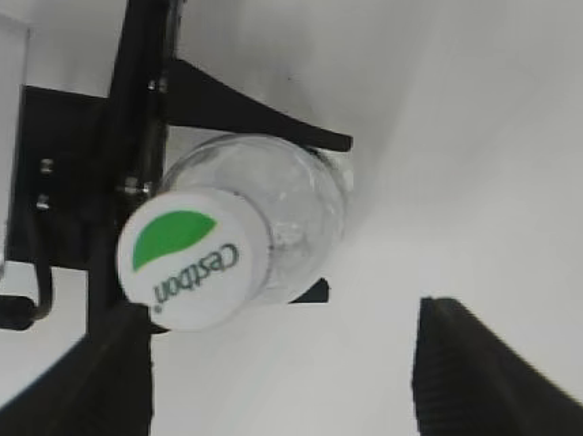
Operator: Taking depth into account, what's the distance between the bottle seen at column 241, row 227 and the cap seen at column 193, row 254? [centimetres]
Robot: 1.1 cm
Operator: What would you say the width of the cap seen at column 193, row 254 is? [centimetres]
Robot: 3.1 cm
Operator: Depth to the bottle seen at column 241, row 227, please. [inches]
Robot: 5.2 in
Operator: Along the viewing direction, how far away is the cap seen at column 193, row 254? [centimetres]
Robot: 13.4 cm
